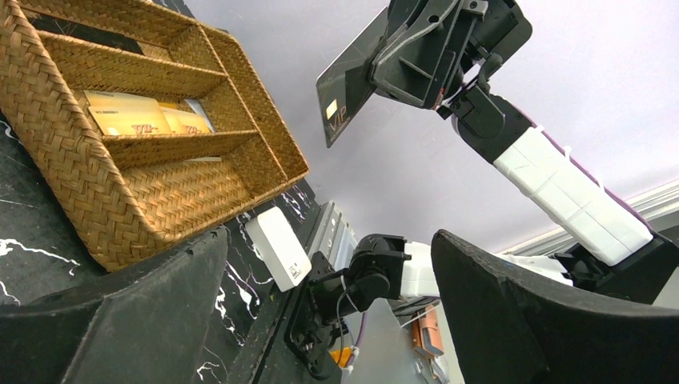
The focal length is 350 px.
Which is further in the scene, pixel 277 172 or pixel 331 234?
pixel 331 234

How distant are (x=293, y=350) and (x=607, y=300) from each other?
0.393m

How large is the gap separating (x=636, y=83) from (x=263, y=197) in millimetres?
656

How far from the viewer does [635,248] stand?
0.367m

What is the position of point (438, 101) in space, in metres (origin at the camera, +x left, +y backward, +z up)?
(-0.090, -0.296, 0.081)

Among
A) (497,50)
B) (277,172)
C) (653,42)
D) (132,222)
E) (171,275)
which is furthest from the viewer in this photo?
(653,42)

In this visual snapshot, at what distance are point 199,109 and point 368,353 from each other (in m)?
0.464

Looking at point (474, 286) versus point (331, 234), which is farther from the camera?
point (331, 234)

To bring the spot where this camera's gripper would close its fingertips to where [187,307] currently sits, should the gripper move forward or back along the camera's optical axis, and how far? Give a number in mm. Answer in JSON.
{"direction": "back", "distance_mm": 39}

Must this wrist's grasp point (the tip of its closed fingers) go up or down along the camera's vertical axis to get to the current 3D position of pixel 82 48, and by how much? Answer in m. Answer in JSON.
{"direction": "up", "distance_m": 0.133}

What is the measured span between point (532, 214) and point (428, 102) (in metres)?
0.547

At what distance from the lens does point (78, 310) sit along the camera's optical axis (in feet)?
0.209

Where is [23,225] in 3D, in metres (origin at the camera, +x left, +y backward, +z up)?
(0.207, -0.228, -0.020)

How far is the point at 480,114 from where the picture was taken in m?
0.364

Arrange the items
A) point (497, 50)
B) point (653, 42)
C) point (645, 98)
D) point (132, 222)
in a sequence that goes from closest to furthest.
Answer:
point (132, 222) < point (497, 50) < point (653, 42) < point (645, 98)

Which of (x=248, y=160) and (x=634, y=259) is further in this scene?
(x=248, y=160)

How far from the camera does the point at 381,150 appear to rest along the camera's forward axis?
0.696 metres

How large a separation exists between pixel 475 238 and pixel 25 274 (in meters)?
0.734

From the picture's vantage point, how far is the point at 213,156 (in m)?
0.452

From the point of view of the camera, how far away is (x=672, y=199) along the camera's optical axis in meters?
0.632

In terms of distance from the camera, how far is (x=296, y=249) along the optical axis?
0.487 meters

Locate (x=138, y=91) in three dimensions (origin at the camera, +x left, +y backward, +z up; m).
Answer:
(0.214, -0.376, 0.114)

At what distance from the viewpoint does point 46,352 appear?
57 mm

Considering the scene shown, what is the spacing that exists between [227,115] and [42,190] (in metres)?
0.258

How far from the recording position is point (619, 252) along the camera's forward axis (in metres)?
0.372

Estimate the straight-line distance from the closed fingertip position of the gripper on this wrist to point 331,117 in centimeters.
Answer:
9.1

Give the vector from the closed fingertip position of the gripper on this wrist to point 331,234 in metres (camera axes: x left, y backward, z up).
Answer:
(0.002, -0.528, -0.059)
